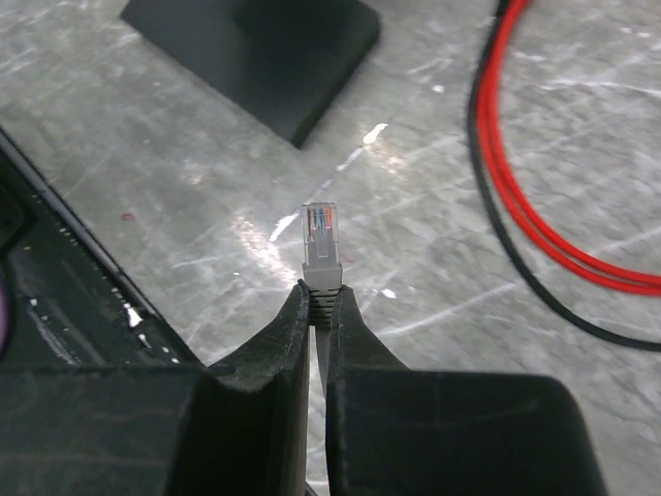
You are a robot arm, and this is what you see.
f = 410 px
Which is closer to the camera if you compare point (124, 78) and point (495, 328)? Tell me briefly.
I'd say point (495, 328).
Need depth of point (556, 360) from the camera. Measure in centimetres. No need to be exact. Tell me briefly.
It's roughly 26 centimeters from the lens.
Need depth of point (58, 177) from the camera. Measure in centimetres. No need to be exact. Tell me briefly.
The camera is 32 centimeters from point (58, 177).
